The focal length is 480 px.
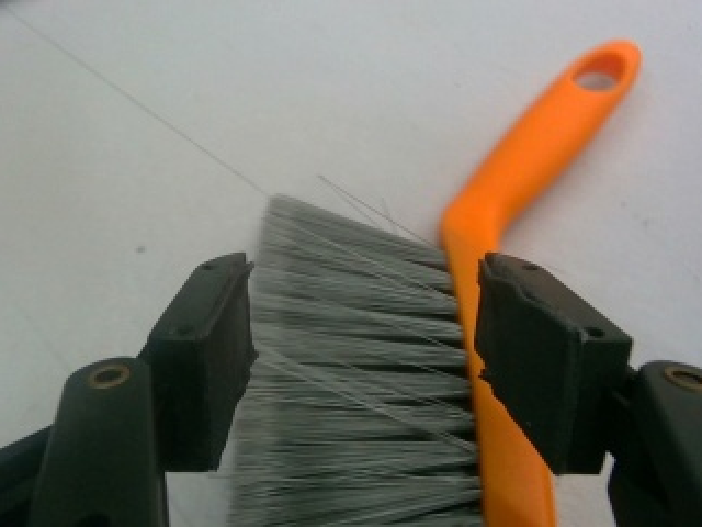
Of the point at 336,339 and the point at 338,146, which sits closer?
the point at 336,339

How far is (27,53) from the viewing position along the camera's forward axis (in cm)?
24.1

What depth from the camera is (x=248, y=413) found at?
143mm

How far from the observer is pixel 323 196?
0.592 feet

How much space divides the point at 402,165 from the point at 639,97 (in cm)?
9.7

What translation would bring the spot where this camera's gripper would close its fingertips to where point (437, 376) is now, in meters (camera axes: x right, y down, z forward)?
(0.024, 0.027, 0.032)

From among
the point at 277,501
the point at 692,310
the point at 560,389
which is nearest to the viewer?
the point at 560,389

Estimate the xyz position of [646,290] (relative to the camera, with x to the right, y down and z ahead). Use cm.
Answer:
(9.2, 0.9, 15.4)

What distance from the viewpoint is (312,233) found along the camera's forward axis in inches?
6.80

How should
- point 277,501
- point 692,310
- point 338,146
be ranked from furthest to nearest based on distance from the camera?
point 338,146 > point 692,310 > point 277,501

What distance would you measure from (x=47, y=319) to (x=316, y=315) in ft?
0.319

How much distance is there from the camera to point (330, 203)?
0.179 metres

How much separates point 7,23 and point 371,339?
277 mm

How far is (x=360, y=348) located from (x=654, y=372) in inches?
3.62

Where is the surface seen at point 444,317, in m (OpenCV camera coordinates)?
(0.029, 0.017, 0.155)

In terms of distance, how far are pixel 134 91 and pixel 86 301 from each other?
0.110 metres

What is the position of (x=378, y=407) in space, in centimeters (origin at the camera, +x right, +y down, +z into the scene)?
(0.8, 4.2, 14.1)

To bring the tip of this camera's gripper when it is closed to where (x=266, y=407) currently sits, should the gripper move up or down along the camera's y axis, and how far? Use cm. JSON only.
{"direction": "down", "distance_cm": 3.7}

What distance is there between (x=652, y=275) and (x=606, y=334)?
0.104m

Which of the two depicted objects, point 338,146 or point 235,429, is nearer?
point 235,429

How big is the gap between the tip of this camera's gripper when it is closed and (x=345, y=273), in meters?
0.051

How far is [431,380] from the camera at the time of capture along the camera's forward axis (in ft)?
0.474

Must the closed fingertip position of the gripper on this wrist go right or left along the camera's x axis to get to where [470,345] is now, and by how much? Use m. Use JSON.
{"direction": "right", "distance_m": 0.034}

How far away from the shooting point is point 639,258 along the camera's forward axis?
159 mm

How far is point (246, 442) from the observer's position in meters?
0.139

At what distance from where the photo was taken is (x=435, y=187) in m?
0.179

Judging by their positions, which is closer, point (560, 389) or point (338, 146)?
point (560, 389)
